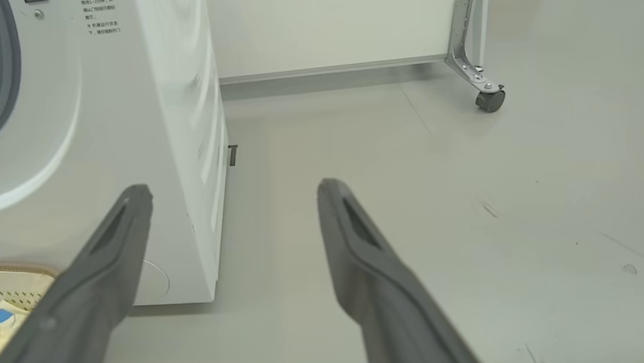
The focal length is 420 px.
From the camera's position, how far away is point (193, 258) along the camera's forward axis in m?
0.554

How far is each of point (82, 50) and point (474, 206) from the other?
71.7cm

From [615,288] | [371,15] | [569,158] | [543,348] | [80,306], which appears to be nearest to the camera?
[80,306]

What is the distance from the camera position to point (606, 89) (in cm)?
118.5

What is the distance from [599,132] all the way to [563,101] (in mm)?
144

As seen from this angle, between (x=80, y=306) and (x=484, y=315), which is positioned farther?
(x=484, y=315)

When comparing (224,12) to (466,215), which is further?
(224,12)

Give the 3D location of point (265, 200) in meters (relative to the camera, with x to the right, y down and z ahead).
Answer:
(-0.115, 0.038, 0.848)

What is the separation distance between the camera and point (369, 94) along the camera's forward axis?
47.17 inches

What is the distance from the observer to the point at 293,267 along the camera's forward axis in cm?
71.6

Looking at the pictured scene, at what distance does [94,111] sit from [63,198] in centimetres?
13.8

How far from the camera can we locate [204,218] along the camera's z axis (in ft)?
1.930

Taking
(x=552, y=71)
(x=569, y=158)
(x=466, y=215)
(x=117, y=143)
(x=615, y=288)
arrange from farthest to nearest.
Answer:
1. (x=552, y=71)
2. (x=569, y=158)
3. (x=466, y=215)
4. (x=615, y=288)
5. (x=117, y=143)

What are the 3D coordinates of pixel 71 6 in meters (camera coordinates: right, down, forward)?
(-0.223, -0.158, 0.337)

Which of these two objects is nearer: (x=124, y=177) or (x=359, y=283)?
(x=359, y=283)

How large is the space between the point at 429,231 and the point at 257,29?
0.639 meters

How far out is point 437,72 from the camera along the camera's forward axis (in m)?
1.298

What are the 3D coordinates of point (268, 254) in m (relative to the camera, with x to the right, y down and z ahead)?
(-0.095, 0.127, 0.735)

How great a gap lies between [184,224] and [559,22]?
154.2 cm

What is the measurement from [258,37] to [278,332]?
741 mm

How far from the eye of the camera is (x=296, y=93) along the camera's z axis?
1.217 metres

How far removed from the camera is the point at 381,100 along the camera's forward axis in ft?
3.849

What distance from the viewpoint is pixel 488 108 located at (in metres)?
1.101
